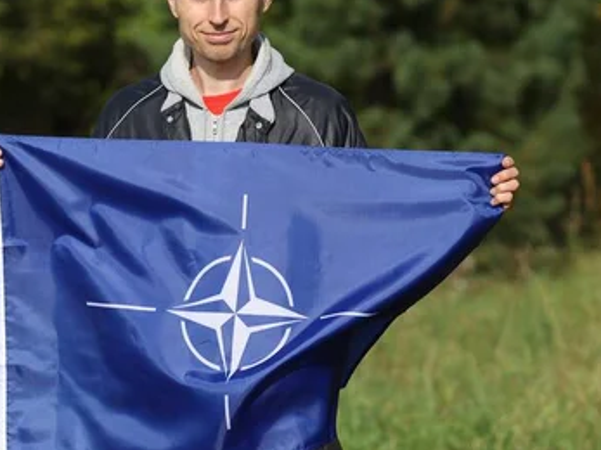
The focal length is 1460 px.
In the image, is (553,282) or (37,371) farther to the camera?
(553,282)

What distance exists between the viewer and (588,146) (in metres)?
11.7

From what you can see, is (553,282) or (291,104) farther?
(553,282)

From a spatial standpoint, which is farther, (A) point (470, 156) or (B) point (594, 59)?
(B) point (594, 59)

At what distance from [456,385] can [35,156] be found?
3.53 m

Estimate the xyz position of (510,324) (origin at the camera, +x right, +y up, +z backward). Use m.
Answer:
(1.12, -0.53, -7.89)

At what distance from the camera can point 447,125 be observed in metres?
11.1

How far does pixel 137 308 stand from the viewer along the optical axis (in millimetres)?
2987

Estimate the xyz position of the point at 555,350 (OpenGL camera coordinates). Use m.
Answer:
(1.25, -0.62, -7.24)

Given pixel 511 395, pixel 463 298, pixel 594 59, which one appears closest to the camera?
pixel 511 395

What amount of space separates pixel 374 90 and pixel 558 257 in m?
1.90

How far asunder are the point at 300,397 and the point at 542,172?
8.31m

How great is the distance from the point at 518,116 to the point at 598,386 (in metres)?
5.79

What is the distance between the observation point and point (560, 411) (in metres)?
5.60

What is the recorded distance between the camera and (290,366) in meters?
2.93

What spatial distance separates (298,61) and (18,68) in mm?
13783

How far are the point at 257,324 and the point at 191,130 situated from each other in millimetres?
451

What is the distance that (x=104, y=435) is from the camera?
3038 millimetres

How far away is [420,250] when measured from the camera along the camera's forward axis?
3031 mm

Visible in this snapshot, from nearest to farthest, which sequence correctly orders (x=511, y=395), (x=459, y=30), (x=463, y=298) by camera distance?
(x=511, y=395) → (x=463, y=298) → (x=459, y=30)

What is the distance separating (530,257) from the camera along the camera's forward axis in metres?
10.9

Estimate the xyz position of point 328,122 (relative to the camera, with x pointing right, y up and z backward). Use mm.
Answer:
(58, 217, -3067)

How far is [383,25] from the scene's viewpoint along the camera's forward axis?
11134 millimetres
